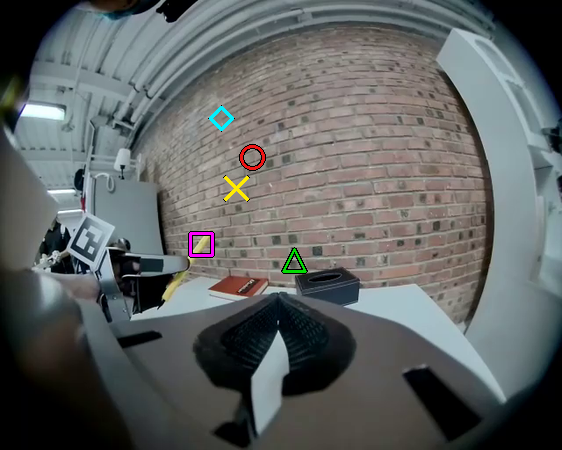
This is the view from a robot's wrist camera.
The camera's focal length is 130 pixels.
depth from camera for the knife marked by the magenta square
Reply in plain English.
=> It's 21.6 centimeters away.
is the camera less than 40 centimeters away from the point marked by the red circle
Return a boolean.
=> False
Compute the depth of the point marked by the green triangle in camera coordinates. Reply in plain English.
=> It's about 56.9 centimeters away.
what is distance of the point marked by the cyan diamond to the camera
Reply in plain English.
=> It's roughly 62.3 centimeters from the lens.
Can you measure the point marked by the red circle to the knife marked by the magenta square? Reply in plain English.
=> That's roughly 51.6 centimeters.
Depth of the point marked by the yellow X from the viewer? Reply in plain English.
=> That's 62.8 centimeters.
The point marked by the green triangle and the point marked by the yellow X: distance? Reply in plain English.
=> My estimate is 44.4 centimeters.
